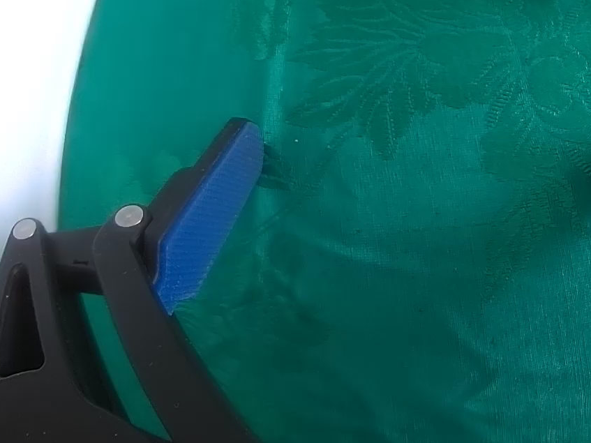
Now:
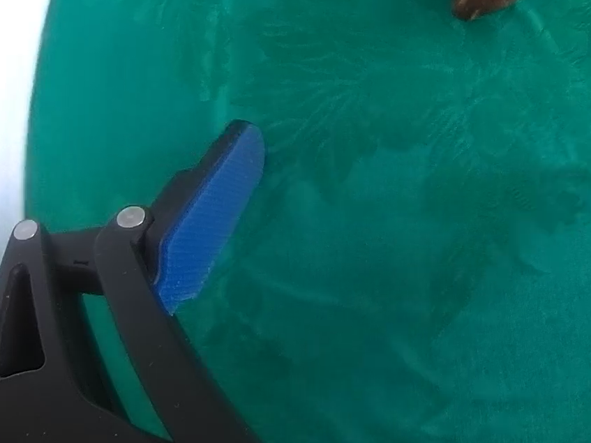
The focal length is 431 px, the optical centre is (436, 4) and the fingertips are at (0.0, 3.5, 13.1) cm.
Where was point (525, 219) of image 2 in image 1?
[583, 180]
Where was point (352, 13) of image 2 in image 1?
out of view
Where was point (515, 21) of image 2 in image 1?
out of view
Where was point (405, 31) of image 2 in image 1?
out of view
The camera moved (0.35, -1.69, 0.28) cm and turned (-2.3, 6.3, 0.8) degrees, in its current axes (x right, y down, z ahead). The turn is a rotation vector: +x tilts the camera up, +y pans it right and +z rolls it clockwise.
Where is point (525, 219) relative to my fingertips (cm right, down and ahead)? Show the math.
Same point in image 1: (583, 180)
Lens distortion: too large to triangulate
Estimated depth ≈ 10.7 cm
Right of the camera ≈ 2.5 cm
Down from the camera ≈ 6.0 cm
Offset = (right, down, depth) − fingertips = (2.5, 6.0, 10.7) − (0.0, 3.5, 13.1) = (2.5, 2.5, -2.4) cm
Between the fingers? maybe
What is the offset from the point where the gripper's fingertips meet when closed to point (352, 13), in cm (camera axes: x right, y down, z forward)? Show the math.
Same point in image 1: out of view, so can't triangulate
Estimated depth ≈ 14.0 cm
Right of the camera = (x − centre x) × depth / focal length = (352 − 436) × 14.0 / 431 = -2.7 cm
Down from the camera = (y − centre y) × depth / focal length = (13 − 4) × 14.0 / 431 = 0.3 cm
Offset = (right, down, depth) − fingertips = (-2.7, 0.3, 14.0) − (0.0, 3.5, 13.1) = (-2.7, -3.2, 0.9) cm
Between the fingers? no
